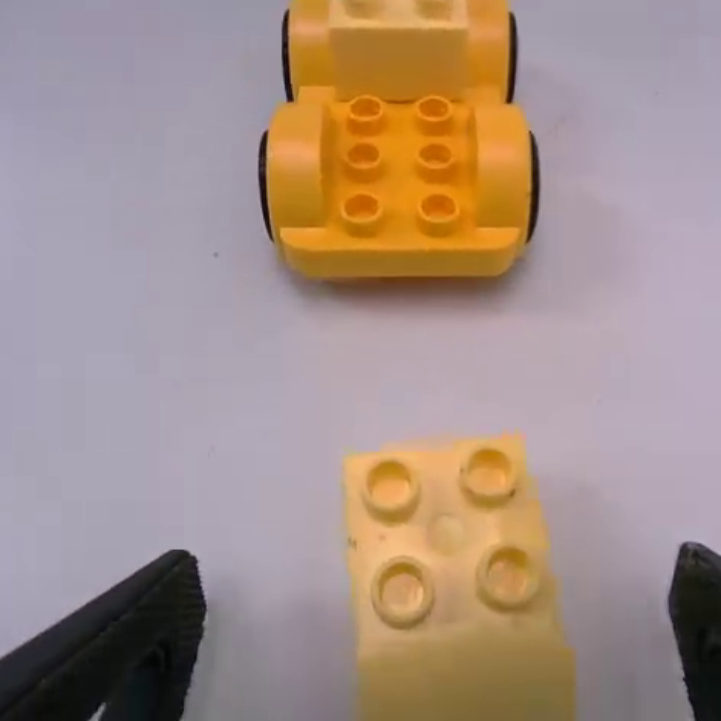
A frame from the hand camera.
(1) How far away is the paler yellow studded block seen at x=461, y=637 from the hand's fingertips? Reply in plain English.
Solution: The straight-line distance between the gripper tips and the paler yellow studded block seen at x=461, y=637 is 1.1 centimetres.
